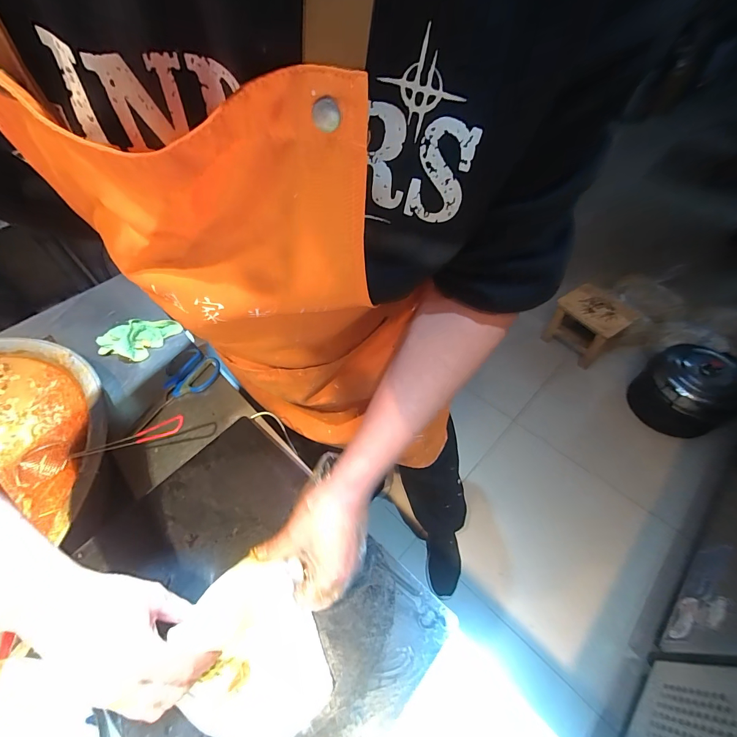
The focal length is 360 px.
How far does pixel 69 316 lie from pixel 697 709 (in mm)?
1480

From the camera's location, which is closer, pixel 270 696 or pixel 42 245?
pixel 270 696

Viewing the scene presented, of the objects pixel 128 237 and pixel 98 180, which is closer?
pixel 98 180

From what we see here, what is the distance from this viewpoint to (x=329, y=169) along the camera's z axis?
20.3 cm

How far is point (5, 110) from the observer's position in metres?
0.188

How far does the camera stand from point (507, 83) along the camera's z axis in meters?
0.173

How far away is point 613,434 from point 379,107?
1.601 metres

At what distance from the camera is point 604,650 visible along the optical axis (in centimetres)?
101.0

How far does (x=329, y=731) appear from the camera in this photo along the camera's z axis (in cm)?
34.2

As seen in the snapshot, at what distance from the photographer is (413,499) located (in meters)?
1.086

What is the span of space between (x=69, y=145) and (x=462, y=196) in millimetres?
223

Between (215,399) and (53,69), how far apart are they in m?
0.485

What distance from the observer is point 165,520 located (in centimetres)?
46.9

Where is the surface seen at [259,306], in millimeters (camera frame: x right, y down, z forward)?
(-88, -50, 288)

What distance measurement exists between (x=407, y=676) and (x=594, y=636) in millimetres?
1041

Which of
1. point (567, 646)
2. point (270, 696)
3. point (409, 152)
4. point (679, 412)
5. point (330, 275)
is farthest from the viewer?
point (679, 412)

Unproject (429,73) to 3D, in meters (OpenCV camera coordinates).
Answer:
(0.030, -0.147, 0.177)

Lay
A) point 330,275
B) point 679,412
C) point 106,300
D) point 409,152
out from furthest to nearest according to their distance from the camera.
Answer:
point 679,412, point 106,300, point 330,275, point 409,152

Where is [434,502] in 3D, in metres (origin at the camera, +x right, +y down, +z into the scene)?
(0.201, 0.409, 1.089)

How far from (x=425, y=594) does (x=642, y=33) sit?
480mm

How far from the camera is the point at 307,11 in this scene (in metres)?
0.149

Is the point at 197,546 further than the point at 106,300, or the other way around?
the point at 106,300

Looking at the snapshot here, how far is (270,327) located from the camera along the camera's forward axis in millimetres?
356
